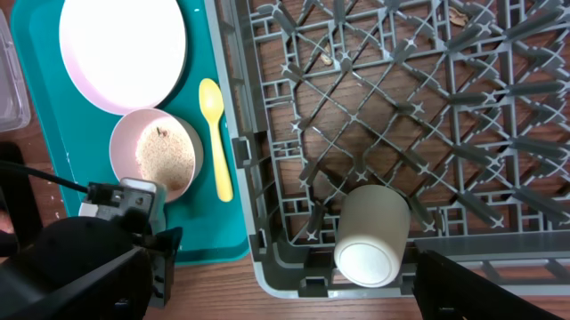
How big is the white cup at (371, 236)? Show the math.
True size ≈ 10.2 cm
Opposite edges: (363, 285), (381, 186)
Size in the image = √((381 - 363)² + (285 - 186)²) = 101 px
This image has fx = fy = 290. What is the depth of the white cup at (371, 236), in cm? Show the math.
Depth = focal length × true size / size in the image = 290 × 10.2 / 101 = 29.3 cm
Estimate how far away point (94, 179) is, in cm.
43.6
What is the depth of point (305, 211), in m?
0.358
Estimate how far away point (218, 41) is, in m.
0.256
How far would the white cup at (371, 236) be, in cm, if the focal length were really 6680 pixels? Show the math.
Depth = focal length × true size / size in the image = 6680 × 10.2 / 101 = 674.6 cm
